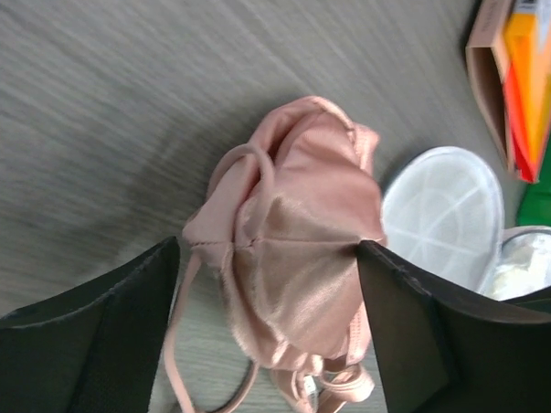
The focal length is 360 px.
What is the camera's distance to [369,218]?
15.9 cm

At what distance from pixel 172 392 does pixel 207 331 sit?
0.108 ft

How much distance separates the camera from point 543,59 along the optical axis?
0.371 meters

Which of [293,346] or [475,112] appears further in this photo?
[475,112]

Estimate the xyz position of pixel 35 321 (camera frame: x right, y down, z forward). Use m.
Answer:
(-0.045, 0.021, 0.066)

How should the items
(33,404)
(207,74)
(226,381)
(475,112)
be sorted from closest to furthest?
(33,404) → (207,74) → (226,381) → (475,112)

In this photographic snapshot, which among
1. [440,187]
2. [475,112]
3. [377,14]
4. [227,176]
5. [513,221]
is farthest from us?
[513,221]

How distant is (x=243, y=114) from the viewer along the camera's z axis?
0.604ft

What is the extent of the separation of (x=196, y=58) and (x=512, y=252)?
33.8cm

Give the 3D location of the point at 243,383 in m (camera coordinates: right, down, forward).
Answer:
(-0.019, 0.103, 0.208)

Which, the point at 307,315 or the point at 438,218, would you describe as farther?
the point at 438,218

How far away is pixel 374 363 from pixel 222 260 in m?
0.235

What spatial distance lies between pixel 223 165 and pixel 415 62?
0.213 m

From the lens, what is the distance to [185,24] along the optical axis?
0.517 ft

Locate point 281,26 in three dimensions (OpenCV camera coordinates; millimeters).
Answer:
(3, -98, 193)

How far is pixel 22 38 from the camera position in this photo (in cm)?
12.1

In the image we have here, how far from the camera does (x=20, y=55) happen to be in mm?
122

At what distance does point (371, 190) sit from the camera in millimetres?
165

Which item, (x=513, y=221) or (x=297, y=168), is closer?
(x=297, y=168)

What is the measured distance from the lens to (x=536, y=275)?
345 millimetres

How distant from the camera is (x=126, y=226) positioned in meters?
0.152

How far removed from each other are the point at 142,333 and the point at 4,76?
0.318ft

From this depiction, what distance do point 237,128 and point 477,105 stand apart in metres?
0.315
